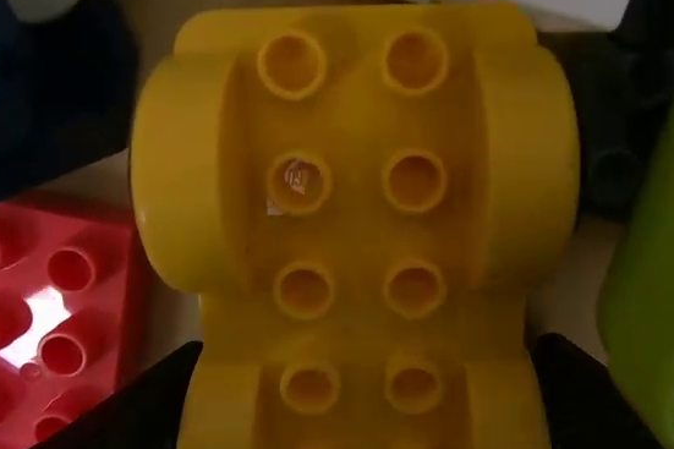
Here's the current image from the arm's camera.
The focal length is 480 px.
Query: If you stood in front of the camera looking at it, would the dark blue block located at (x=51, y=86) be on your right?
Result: yes
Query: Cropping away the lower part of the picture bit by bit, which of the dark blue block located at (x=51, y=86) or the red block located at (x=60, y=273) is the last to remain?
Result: the dark blue block
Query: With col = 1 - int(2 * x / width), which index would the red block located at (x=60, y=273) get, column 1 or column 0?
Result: column 1
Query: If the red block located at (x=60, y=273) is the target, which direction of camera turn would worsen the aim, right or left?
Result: right
